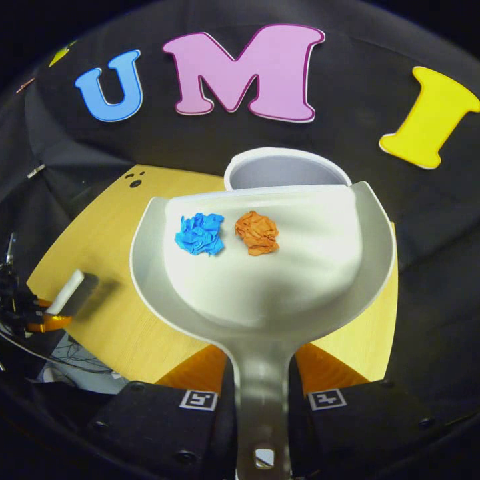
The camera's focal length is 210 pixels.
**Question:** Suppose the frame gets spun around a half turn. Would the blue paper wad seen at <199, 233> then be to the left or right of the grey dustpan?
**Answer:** right

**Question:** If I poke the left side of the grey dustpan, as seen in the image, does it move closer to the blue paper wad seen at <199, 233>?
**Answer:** no

